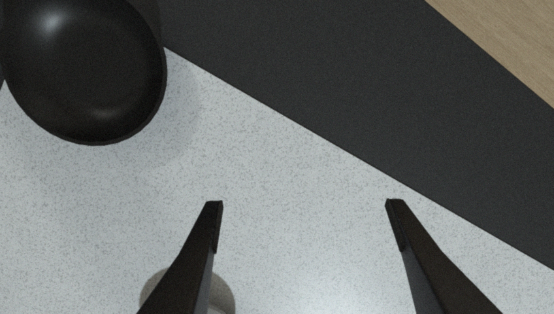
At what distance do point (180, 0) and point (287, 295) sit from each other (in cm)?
25.0

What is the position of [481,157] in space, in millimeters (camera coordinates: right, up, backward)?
(164, -1, -261)

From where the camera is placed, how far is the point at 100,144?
22.3 cm

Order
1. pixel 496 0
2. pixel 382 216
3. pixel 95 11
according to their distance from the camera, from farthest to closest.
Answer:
pixel 496 0 → pixel 382 216 → pixel 95 11

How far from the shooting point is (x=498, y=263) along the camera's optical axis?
0.932ft

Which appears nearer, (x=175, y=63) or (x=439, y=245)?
(x=175, y=63)

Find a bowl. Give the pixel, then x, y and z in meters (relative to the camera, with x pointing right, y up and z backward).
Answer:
(84,67), at (-0.136, 0.063, -0.230)

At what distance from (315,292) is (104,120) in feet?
0.72

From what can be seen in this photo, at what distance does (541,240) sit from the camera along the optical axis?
28.1cm

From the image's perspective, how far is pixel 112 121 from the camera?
234mm

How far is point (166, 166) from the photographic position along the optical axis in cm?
25.4

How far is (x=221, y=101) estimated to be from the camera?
9.54 inches

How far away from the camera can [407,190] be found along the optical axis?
0.867 ft

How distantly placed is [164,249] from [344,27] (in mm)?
225

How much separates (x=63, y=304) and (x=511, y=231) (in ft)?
1.28

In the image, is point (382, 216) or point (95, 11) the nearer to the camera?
point (95, 11)

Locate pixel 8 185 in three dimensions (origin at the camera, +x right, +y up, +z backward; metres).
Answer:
(-0.210, -0.022, -0.254)

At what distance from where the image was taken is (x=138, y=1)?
0.23 metres
